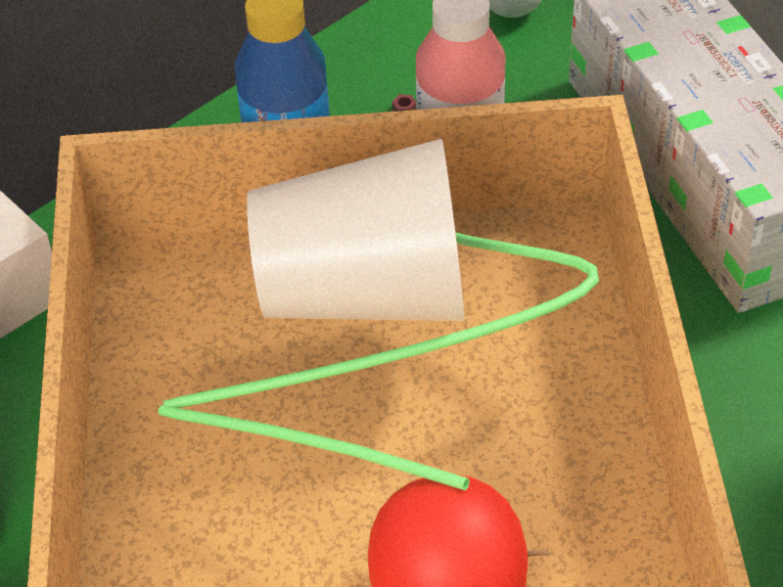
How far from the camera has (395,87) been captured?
1029 millimetres

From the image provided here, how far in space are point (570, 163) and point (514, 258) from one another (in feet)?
0.200

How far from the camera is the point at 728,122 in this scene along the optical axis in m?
0.895

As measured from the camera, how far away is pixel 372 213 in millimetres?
782

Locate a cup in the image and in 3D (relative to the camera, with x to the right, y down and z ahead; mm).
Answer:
[359, 241], at (-15, -24, 782)

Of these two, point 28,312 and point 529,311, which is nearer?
point 529,311

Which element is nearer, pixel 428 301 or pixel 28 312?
pixel 428 301

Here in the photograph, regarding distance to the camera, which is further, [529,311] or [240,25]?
[240,25]

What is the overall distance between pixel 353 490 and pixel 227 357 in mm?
109

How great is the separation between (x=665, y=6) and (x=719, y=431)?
10.15 inches

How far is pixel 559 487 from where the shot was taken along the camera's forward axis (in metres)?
0.826

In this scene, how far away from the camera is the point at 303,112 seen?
0.903m

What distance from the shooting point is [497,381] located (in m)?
0.871

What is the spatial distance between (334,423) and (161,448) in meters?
0.088

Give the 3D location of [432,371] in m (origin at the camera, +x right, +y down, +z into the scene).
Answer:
(0.021, 0.040, 0.876)

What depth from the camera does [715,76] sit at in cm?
92.0

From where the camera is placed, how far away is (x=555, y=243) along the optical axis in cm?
93.5

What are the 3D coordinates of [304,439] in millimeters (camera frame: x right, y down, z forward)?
(-40, 67, 775)
